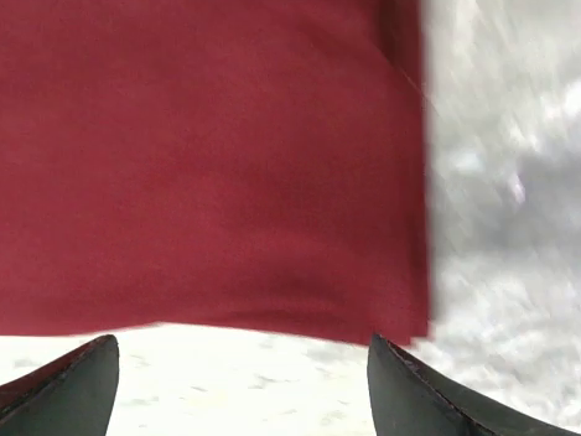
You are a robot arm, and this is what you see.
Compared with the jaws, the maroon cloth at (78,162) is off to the left.
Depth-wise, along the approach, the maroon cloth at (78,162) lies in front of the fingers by 9.3 centimeters.
